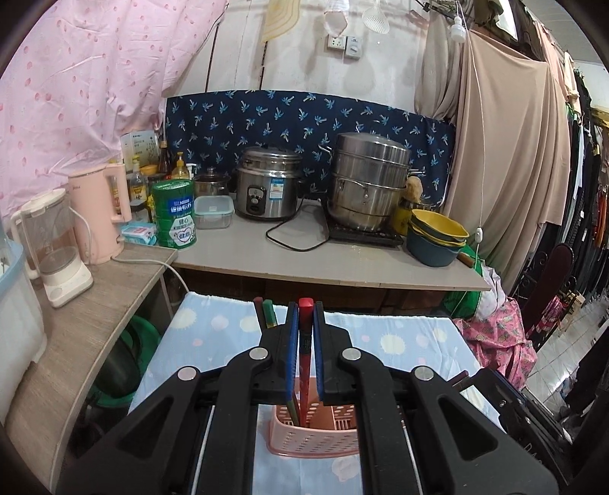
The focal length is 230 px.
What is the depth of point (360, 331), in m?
0.476
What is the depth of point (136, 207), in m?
0.658
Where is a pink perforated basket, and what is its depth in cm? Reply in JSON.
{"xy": [316, 438], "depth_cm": 18.2}
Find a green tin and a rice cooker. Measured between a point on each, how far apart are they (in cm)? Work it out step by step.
Green tin: at (175, 213), depth ≈ 56.0 cm
Rice cooker: at (267, 190), depth ≈ 79.1 cm
Offset across the image ≈ 24.3 cm
Depth offset = 79.1 - 56.0 = 23.1 cm
Straight-line distance = √(offset across the image² + depth offset²) = √(24.3² + 23.1²) = 33.5 cm
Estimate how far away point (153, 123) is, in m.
0.844
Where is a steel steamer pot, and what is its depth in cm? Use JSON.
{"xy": [369, 182], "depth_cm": 70.6}
